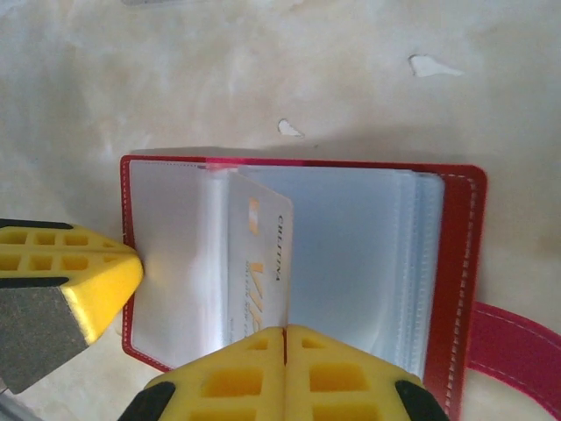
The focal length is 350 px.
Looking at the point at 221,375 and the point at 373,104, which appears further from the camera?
the point at 373,104

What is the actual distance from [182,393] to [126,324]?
13.8 centimetres

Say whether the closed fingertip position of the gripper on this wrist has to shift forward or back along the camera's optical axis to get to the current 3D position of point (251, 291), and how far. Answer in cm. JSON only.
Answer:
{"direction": "forward", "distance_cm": 3.3}

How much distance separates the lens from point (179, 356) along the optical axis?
16.5cm

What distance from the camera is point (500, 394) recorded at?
0.104m

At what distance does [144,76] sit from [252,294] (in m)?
0.118

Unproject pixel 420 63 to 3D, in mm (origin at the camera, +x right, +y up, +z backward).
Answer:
(44, 48, -109)

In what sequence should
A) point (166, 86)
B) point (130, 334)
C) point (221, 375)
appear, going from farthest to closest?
point (130, 334) → point (166, 86) → point (221, 375)

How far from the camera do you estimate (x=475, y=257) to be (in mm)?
104

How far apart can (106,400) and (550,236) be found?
0.229 meters

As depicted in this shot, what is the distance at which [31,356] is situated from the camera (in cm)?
13.6

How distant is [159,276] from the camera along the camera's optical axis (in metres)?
0.167

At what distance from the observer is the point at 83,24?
0.608 ft

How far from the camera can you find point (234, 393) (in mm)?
72

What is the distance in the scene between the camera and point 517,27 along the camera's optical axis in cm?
9.6

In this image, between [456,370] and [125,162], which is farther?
[125,162]

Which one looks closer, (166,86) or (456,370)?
(456,370)

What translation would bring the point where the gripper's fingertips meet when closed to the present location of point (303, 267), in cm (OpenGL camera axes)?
(0.8, 1.5, -3.6)

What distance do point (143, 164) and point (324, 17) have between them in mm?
105

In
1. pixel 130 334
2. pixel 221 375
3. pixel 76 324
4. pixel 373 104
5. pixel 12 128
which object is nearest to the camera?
pixel 221 375

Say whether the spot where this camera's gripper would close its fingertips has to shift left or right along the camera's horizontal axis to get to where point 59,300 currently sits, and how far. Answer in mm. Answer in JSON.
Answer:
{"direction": "left", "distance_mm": 86}

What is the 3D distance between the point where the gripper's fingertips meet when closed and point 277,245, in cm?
2.9

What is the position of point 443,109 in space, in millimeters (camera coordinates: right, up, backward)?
(51, 33, -107)

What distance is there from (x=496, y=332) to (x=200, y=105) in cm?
14.0

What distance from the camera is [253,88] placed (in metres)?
0.138

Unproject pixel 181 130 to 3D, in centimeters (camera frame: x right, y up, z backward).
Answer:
(-4.5, 3.8, -15.7)

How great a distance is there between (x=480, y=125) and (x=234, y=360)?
95 millimetres
